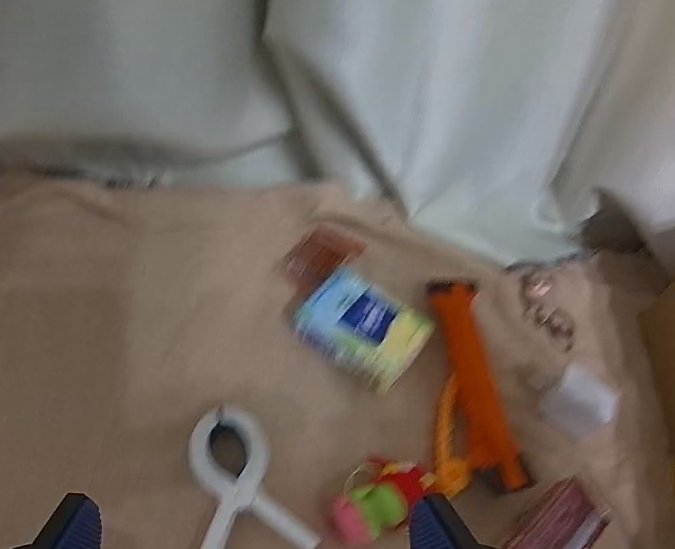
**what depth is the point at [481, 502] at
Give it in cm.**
23.3 centimetres.

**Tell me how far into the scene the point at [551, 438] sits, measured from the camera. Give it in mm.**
266 millimetres.

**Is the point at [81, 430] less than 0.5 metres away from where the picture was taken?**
Yes.

